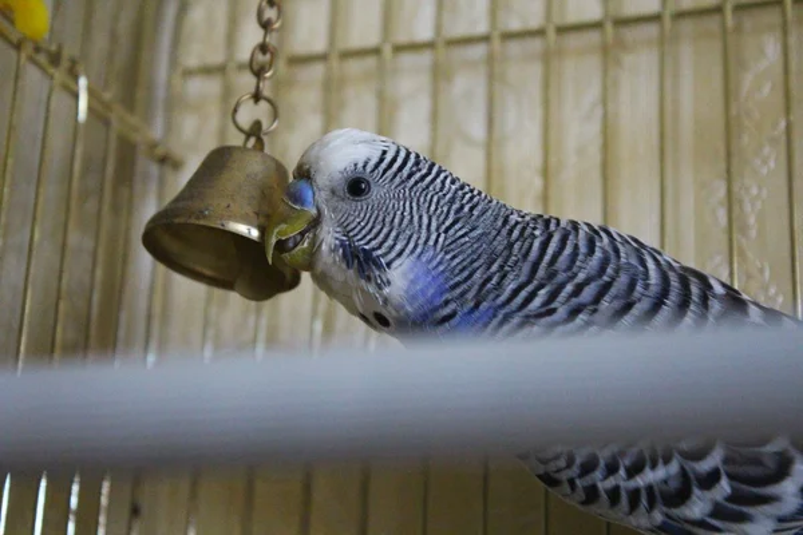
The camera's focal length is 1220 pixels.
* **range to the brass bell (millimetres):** 223
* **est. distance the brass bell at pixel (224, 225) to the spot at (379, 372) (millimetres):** 108
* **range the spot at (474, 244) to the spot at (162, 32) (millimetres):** 120
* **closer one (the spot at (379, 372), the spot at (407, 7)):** spot at (379, 372)
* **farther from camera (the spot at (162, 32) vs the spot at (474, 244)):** spot at (162, 32)
